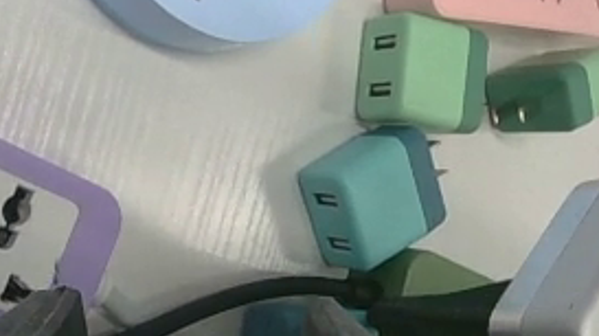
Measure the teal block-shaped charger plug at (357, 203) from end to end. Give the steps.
Actual size: about 4.9 cm
Endpoints: (309, 220), (434, 178)
Size in pixels = sqrt((434 - 309)^2 + (220 - 178)^2) = 132 px
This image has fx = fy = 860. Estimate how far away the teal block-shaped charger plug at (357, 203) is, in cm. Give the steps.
Distance = focal length * actual size / size in pixels = 860 * 4.9 / 132 = 31.9 cm
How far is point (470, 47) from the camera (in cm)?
32.8
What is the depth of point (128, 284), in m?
0.28
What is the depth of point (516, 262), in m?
0.40
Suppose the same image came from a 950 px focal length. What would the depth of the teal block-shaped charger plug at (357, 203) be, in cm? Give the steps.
Distance = focal length * actual size / size in pixels = 950 * 4.9 / 132 = 35.3 cm
